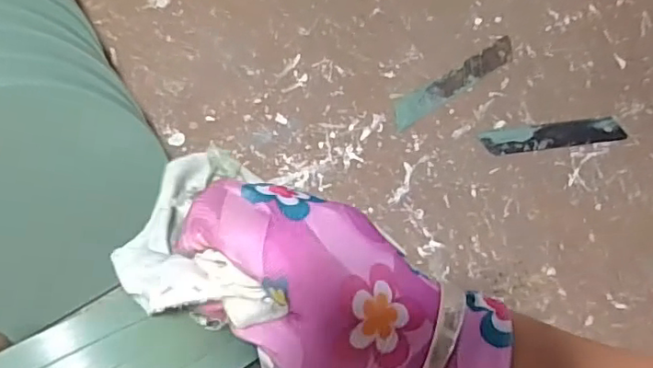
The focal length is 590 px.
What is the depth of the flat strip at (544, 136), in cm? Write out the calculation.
Edges: (482, 144), (622, 127)
Real span ≈ 9.4 cm
Span in pixels = √((622 − 482)² + (144 − 127)²) = 141 px
Depth = focal length × real span ÷ span in pixels = 590 × 9.4 ÷ 141 = 39.3 cm
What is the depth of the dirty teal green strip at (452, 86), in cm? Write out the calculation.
Edges: (394, 118), (511, 42)
Real span ≈ 9.4 cm
Span in pixels = √((511 − 394)² + (118 − 42)²) = 140 px
Depth = focal length × real span ÷ span in pixels = 590 × 9.4 ÷ 140 = 39.6 cm
